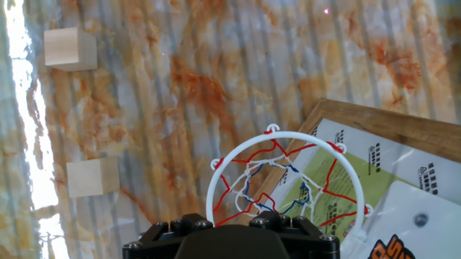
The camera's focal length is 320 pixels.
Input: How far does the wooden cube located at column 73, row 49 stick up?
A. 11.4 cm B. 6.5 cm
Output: B. 6.5 cm
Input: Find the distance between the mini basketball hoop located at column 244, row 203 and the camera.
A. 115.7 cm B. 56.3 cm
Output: B. 56.3 cm
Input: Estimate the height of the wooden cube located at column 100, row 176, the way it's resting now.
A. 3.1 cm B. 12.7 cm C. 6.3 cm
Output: C. 6.3 cm
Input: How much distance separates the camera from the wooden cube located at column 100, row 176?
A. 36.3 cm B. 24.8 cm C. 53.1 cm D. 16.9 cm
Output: C. 53.1 cm
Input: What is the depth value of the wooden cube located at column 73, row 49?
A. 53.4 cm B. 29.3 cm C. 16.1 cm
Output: A. 53.4 cm
